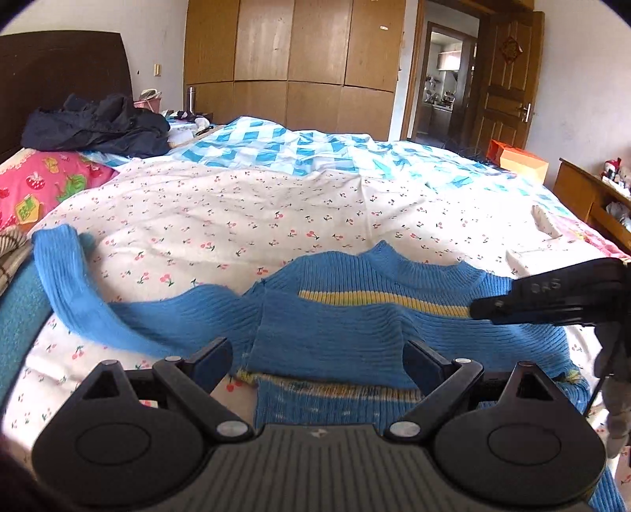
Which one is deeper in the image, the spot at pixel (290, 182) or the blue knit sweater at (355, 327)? The spot at pixel (290, 182) is the farther one.
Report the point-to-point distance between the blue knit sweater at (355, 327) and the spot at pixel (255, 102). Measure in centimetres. Estimated: 224.9 centimetres.
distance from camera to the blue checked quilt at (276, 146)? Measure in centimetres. Its depth is about 82.5 centimetres.
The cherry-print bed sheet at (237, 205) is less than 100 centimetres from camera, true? Yes
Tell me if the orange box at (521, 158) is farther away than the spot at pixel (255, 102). No
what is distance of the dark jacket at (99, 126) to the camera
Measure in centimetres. About 52.1 centimetres.
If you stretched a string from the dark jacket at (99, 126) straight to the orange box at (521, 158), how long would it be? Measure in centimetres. Best guess: 151.3 centimetres.
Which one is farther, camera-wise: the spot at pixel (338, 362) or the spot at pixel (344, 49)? the spot at pixel (344, 49)
